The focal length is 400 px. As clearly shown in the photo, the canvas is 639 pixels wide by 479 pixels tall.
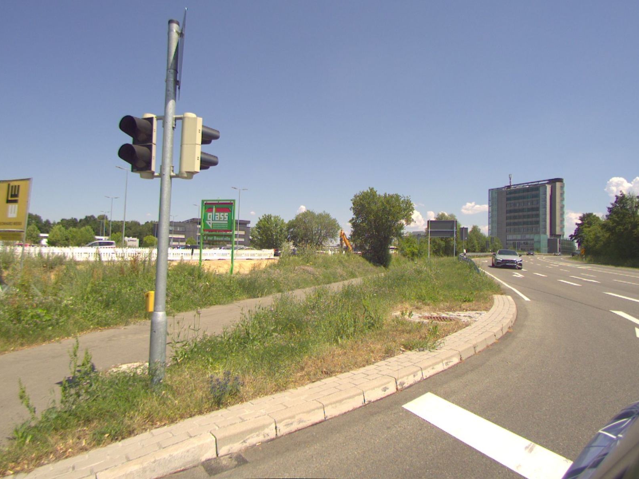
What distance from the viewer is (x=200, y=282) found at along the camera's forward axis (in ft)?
40.2

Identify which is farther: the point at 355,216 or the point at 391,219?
the point at 355,216

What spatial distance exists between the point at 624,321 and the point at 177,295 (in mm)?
10419

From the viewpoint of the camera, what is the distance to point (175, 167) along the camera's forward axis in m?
3.97

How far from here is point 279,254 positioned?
72.0 ft

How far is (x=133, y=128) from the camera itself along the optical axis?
3.89 meters

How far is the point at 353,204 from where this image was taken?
43.0 m

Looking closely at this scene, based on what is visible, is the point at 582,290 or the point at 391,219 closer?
the point at 582,290

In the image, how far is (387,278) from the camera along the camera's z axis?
13.0m

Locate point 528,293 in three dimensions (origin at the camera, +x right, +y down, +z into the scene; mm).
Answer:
(6368, 1597, 12613)

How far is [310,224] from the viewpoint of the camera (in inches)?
2875

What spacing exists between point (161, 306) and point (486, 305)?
764 cm

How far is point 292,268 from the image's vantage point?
2055 centimetres

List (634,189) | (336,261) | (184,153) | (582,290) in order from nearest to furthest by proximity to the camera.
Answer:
1. (184,153)
2. (582,290)
3. (336,261)
4. (634,189)

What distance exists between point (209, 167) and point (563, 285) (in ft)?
54.5

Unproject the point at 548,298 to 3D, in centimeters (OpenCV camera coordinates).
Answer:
(644, 161, 1168)

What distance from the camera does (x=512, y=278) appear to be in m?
19.6

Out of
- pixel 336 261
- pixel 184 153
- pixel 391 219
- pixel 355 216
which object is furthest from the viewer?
pixel 355 216

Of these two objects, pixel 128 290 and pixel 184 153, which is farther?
pixel 128 290

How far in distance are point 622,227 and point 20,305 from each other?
6934cm

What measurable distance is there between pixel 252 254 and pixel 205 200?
2743cm

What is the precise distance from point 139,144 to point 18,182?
7.70 m

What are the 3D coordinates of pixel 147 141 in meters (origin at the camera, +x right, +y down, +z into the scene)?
(-1.76, -0.97, 3.93)
